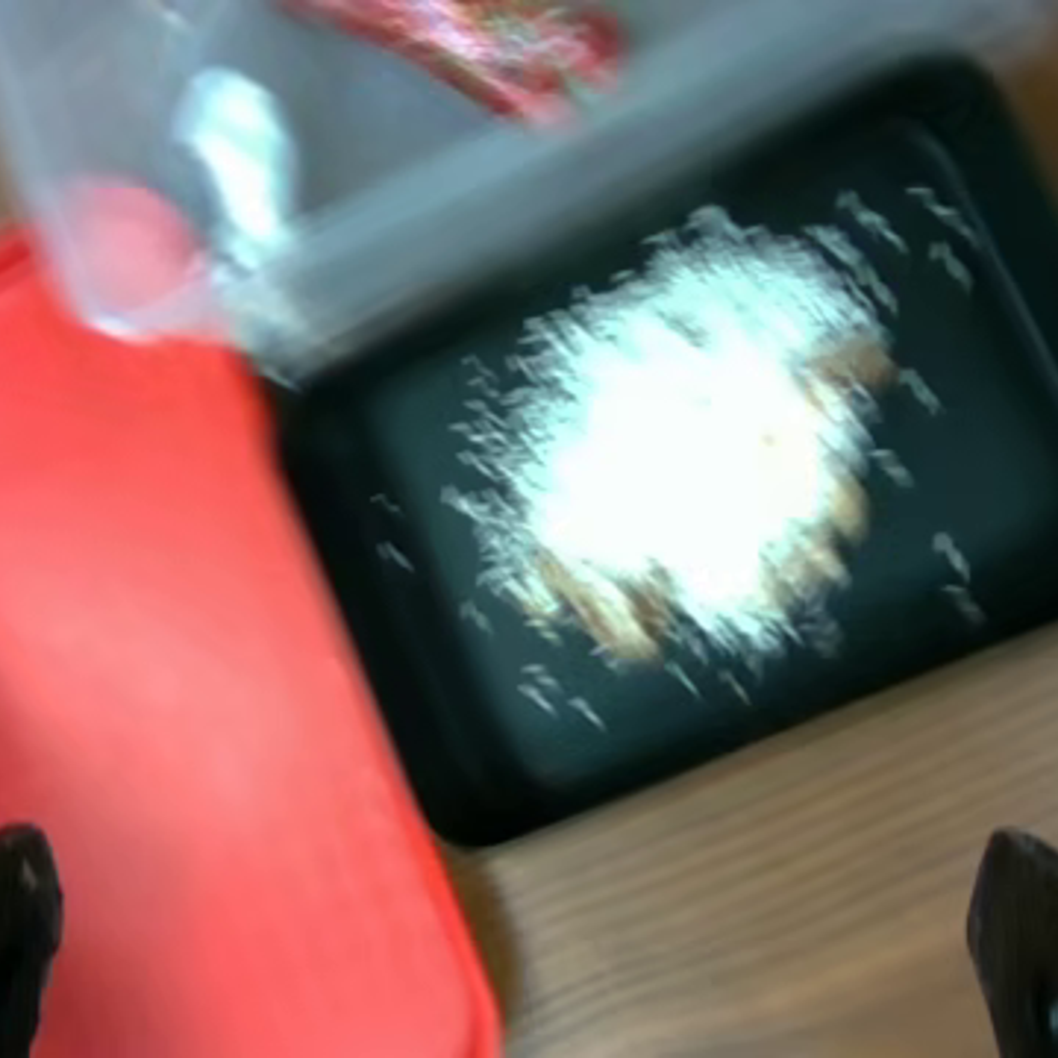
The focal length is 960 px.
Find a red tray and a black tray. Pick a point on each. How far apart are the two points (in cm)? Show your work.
Red tray: at (30, 633), depth ~ 42.1 cm
Black tray: at (1056, 489), depth ~ 32.0 cm
Difference across the image ~ 40.2 cm
Depth difference = 42.1 - 32.0 = 10.1 cm
Total distance = sqrt(difference across the image**2 + depth difference**2) = sqrt(40.2**2 + 10.1**2) = 41.4 cm
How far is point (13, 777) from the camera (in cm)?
42.3
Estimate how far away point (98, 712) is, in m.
0.412
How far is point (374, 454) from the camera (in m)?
0.380
